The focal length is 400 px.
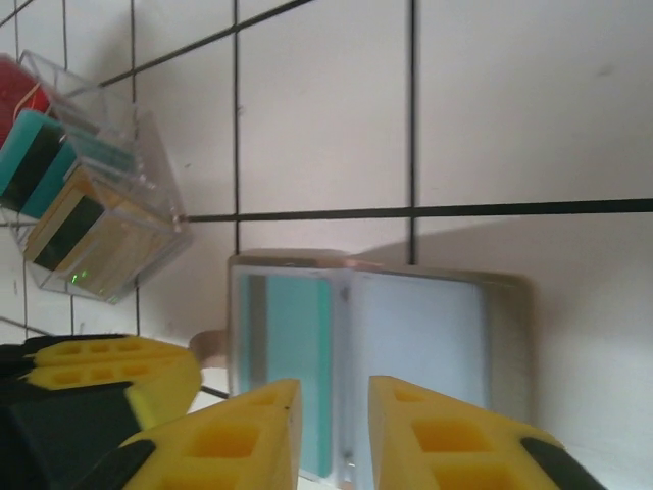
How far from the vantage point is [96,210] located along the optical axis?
21.9cm

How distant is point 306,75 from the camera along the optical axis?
185 mm

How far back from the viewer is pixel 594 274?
0.124 m

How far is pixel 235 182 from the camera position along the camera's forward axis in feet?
0.706

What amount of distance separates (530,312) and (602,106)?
6.8 cm

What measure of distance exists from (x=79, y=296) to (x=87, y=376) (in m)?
0.203

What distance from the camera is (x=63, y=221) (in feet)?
0.752

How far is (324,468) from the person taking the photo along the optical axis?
177mm

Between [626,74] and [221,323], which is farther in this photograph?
[221,323]

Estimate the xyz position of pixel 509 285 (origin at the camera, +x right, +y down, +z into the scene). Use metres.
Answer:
(0.063, 0.012, 0.138)

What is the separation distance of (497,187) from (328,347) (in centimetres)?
9.3

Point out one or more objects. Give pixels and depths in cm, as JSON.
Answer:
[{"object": "stored credit cards", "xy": [61, 219], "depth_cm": 22.9}]

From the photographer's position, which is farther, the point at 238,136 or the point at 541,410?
the point at 238,136

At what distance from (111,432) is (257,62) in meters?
0.176

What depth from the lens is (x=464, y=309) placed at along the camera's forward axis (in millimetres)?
143

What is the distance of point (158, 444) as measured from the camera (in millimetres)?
63

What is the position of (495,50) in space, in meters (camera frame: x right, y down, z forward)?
(0.059, -0.069, 0.139)
